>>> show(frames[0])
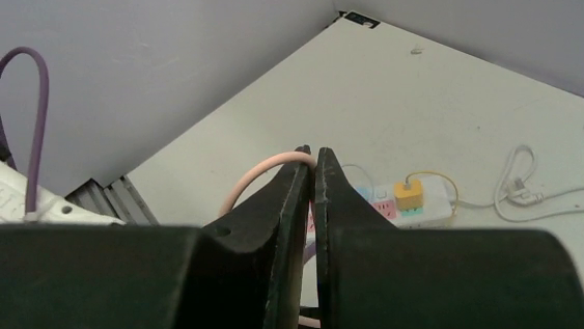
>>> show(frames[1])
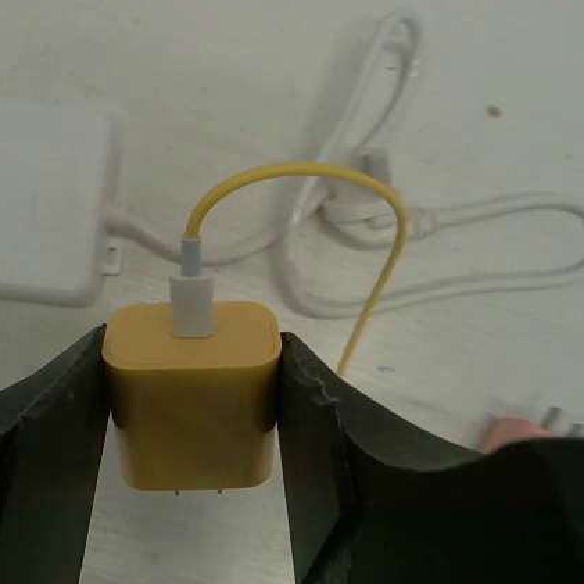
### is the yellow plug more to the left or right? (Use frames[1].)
left

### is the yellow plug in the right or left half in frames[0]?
right

